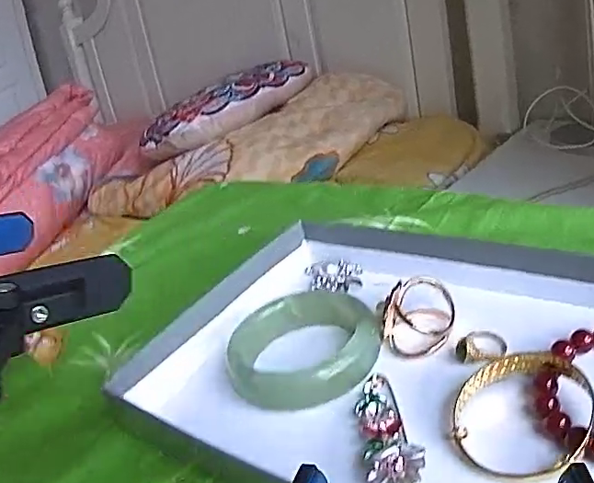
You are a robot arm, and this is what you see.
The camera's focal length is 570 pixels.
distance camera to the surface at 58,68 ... 207.5 cm
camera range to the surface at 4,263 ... 103.4 cm
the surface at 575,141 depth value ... 84.0 cm
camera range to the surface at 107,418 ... 29.4 cm
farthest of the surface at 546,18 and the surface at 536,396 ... The surface at 546,18
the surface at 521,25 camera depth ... 94.1 cm
